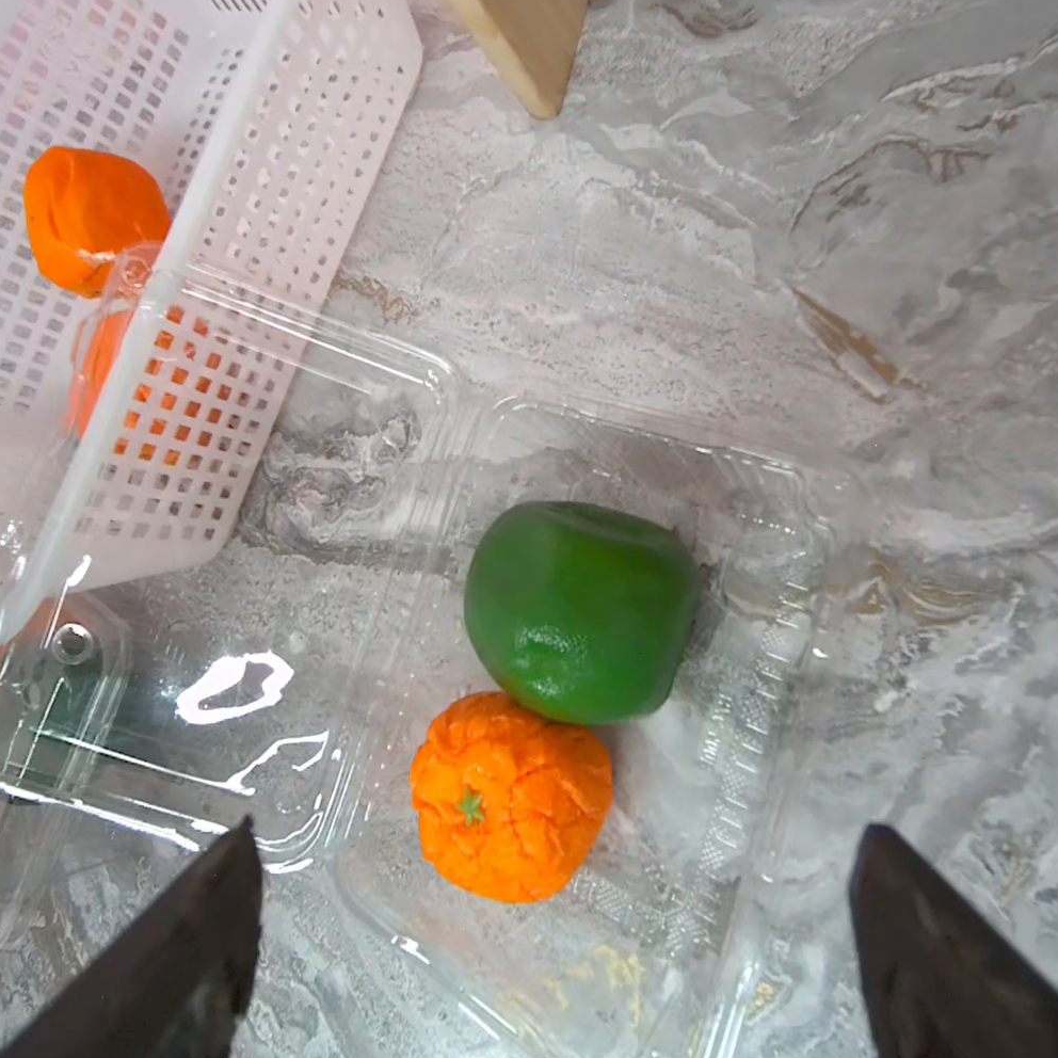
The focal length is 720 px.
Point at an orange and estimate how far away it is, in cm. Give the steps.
Position in the image: (512, 776)
Endpoints: (414, 761), (595, 839)
Size in the image = sqrt((595 - 414)^2 + (839 - 761)^2) = 197 px
True size: about 6.2 cm
Depth = focal length * true size / size in the image = 720 * 6.2 / 197 = 22.7 cm
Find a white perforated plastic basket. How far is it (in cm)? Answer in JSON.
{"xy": [192, 30], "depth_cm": 46.0}
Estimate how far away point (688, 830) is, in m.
0.242
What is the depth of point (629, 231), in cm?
30.3
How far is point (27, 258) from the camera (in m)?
0.431
